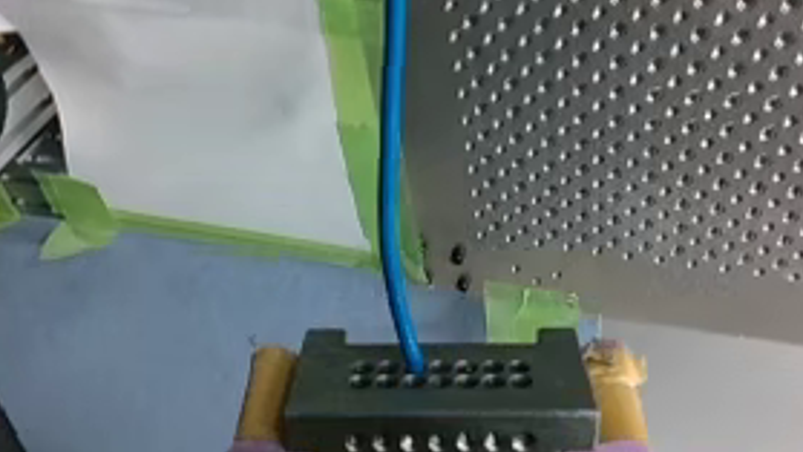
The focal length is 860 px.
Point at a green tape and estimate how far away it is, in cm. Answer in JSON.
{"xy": [525, 309], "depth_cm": 64.3}
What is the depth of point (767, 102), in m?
0.454
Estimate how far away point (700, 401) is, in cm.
69.6
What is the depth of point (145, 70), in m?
0.589
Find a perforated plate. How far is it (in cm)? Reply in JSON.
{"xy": [723, 105], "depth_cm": 46.2}
